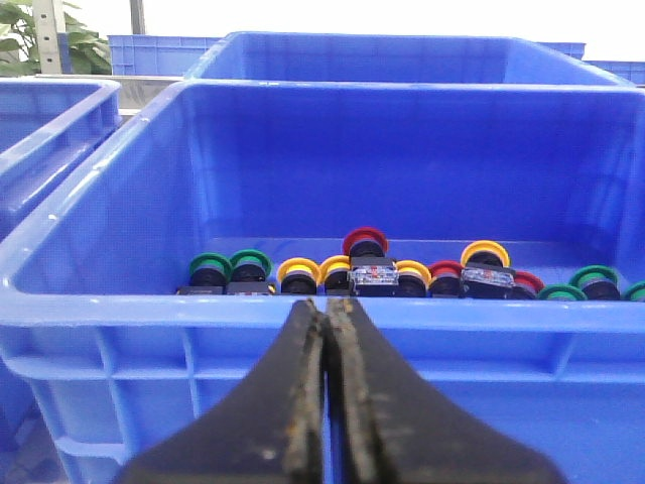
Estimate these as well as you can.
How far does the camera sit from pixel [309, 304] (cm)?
11.8 centimeters

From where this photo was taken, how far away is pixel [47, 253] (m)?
0.207 meters

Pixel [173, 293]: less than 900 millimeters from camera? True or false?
true

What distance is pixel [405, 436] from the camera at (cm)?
6.2 centimeters

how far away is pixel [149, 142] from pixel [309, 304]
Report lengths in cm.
25.4 centimeters

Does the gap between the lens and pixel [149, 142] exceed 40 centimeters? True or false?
false

